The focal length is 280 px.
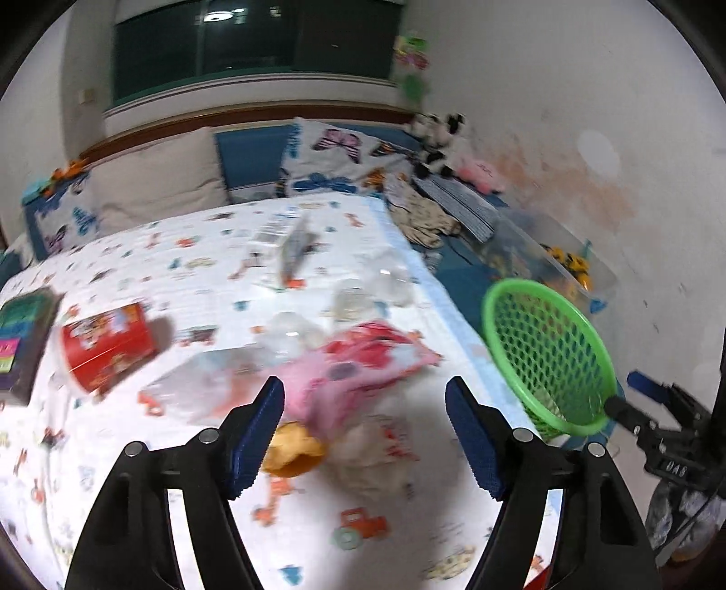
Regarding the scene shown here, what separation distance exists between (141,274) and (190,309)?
140 millimetres

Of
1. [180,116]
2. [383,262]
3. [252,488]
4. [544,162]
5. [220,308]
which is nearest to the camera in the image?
[252,488]

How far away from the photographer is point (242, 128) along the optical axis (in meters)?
1.070

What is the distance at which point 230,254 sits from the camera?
0.377 meters

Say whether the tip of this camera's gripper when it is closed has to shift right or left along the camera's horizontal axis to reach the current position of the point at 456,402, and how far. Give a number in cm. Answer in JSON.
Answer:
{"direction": "right", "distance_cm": 3.6}

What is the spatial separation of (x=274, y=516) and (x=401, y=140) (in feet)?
4.720

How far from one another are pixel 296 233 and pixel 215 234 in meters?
0.177

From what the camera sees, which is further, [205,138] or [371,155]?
[371,155]

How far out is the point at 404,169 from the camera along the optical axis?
116.4cm

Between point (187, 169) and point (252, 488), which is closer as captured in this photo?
point (252, 488)

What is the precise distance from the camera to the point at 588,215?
27.78 inches

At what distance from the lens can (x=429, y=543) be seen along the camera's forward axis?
15.9 centimetres

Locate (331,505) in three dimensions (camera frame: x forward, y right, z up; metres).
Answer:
(0.178, -0.024, -0.154)

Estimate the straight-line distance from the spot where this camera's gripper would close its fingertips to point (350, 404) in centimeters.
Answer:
4.9

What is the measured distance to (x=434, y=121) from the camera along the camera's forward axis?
1.139 meters

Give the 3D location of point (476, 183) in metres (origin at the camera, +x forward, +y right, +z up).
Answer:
(1.050, 0.494, 0.540)

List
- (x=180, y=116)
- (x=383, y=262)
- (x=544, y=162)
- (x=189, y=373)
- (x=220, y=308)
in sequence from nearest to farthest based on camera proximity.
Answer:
(x=189, y=373) → (x=220, y=308) → (x=383, y=262) → (x=544, y=162) → (x=180, y=116)

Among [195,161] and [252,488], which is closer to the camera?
[252,488]

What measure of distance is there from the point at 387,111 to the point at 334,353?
162.6 cm

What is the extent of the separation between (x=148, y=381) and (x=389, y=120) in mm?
1664

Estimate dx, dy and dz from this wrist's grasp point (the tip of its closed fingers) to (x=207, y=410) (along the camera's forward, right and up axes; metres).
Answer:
(0.008, -0.091, -0.025)

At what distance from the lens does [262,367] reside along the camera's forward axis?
20.2cm

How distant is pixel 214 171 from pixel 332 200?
734mm

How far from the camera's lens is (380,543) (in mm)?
158

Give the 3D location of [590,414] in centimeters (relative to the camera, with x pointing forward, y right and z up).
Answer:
(28.7, 33.6, -15.5)

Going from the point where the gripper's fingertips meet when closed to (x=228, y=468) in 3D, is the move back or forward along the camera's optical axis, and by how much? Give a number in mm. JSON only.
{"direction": "back", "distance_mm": 68}

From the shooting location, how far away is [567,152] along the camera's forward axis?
0.695m
